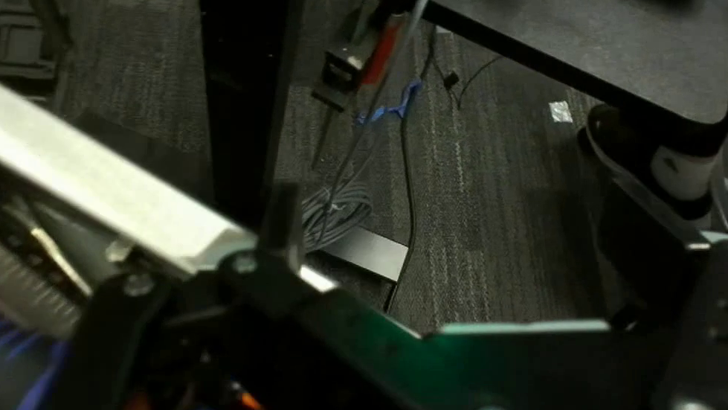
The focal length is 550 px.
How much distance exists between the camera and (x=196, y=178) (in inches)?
42.36

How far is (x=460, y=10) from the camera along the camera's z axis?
0.334 m

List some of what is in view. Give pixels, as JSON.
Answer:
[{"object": "dark table", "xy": [589, 13]}]

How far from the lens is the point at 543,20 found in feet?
1.121

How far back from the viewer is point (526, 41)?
0.334 m

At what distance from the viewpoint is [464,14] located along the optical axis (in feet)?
1.095
